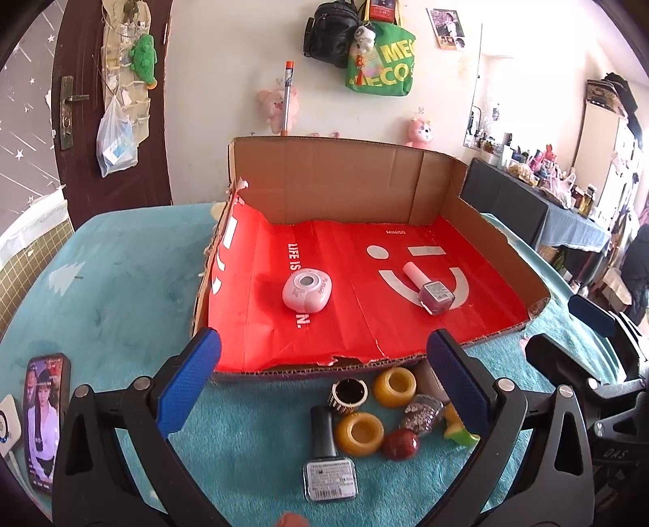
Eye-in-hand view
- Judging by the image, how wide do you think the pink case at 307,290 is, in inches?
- My estimate is 1.8 inches.
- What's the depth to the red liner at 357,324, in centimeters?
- It's 23.9 centimeters away.
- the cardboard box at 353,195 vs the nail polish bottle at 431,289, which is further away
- The cardboard box is the more distant one.
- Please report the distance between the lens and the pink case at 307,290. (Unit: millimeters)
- The depth is 239 millimeters.
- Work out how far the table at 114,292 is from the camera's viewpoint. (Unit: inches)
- 9.1 inches.
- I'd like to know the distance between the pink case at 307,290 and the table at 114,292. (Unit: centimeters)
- Somewhere around 24.6 centimeters.
